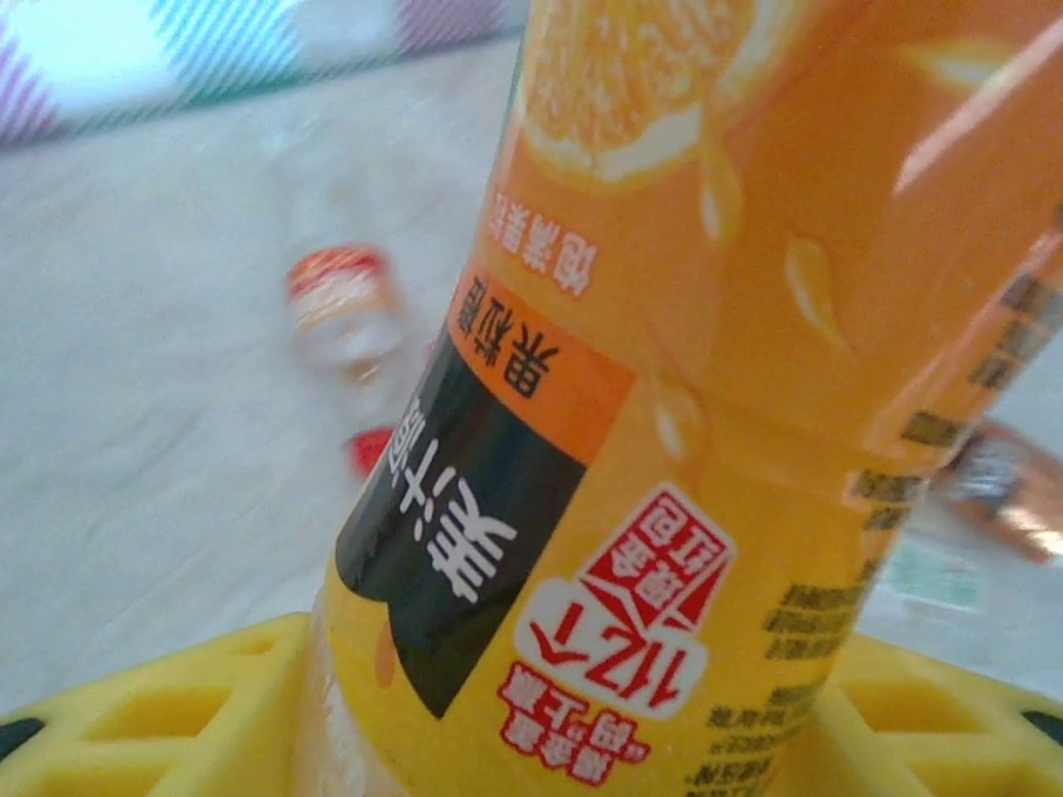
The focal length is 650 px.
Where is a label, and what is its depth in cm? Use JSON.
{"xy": [748, 298], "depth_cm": 5.1}
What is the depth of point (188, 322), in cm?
41.1
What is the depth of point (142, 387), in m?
0.39
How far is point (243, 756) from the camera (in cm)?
6.5
